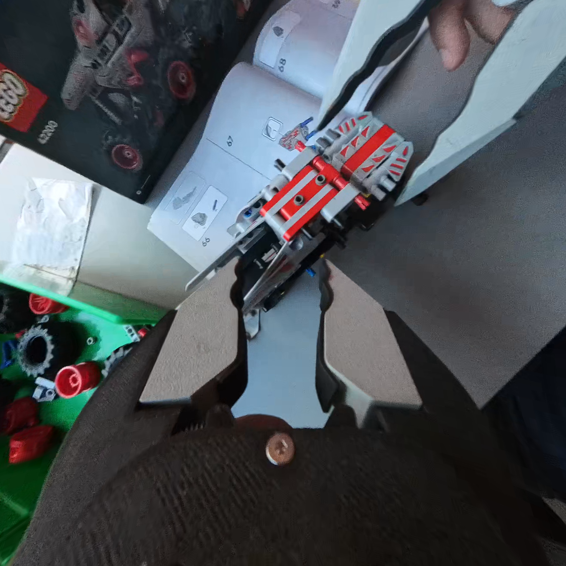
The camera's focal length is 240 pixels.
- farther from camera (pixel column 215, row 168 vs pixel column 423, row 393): pixel column 215, row 168
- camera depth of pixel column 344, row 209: 12.9 cm
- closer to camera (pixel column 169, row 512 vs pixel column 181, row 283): pixel column 169, row 512
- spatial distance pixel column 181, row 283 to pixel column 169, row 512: 22.6 cm
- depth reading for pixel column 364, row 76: 13.9 cm
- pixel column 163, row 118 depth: 22.5 cm
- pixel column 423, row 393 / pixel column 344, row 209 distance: 9.6 cm
